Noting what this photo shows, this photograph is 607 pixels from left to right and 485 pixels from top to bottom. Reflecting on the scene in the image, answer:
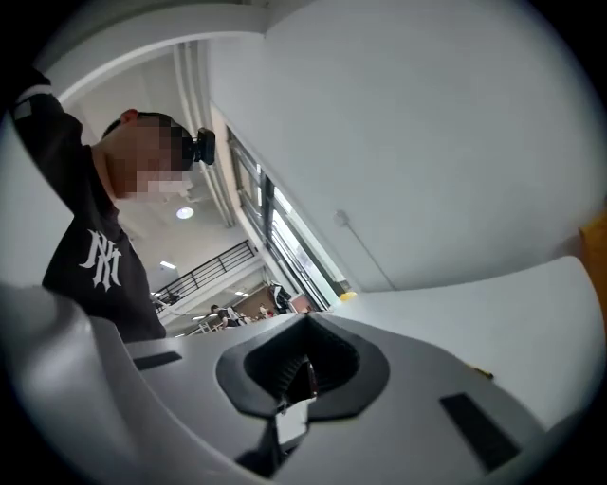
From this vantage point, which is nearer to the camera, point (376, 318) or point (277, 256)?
point (376, 318)

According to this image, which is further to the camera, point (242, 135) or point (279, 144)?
point (242, 135)

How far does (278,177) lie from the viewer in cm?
123.4

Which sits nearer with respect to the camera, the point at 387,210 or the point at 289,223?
the point at 387,210

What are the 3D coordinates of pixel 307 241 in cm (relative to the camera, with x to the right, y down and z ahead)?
(4.0, 1.3, 205.4)

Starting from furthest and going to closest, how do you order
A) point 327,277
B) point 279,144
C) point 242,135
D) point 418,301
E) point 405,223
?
point 327,277
point 242,135
point 279,144
point 405,223
point 418,301

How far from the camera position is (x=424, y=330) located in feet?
0.989

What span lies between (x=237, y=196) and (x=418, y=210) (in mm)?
4584

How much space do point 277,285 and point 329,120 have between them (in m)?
3.643

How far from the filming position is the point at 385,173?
0.515 metres

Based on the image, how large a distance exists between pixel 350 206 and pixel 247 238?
4.863 metres

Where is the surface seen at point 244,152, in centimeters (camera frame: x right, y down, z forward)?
(-118.7, -170.9, 241.9)

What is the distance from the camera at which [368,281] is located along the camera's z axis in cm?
92.7

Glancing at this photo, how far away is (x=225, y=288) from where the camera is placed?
428.6 centimetres

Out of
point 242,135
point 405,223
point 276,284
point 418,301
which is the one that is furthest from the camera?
point 276,284

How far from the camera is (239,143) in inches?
98.29

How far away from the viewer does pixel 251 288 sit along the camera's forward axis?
16.203ft

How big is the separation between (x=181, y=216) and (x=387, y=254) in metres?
5.105

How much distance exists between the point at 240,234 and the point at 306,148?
4.865 meters

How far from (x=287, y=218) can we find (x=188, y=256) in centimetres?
437.9

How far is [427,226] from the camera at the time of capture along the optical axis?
1.538ft

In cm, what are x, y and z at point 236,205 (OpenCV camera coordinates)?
(-222.1, -114.5, 431.8)

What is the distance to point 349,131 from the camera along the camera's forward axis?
0.527m
